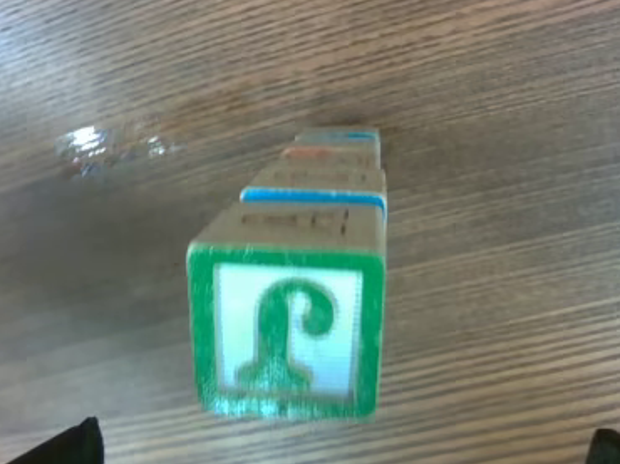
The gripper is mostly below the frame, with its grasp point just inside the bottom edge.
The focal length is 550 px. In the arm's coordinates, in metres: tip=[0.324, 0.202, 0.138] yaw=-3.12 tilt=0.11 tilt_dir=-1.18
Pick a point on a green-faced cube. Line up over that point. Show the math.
Green-faced cube: at (287, 258)
Going straight down, the gripper lands at: (359, 227)
Error right in the picture: about -0.008 m
Error up in the picture: about 0.037 m (measured parallel to the ground, though from here the point appears below the landing spot)
Picture right, in the arm's axes = (cos(yaw), sin(yaw)) = (cos(-3.12), sin(-3.12)) = (-1.000, -0.022)
Picture up, in the arm's axes = (-sin(yaw), cos(yaw)) = (0.022, -1.000)
Move = error right * picture right + error up * picture up = -0.008 * (-1.000, -0.022) + 0.037 * (0.022, -1.000) = (0.009, -0.037) m
Goal = tip + move = (0.324, 0.202) + (0.009, -0.037) = (0.333, 0.165) m
Length of the move = sqrt(0.009^2 + (-0.037)^2) = 0.038 m
Lined up before the move (within 0.02 m)? 0.038 >= 0.02, so no
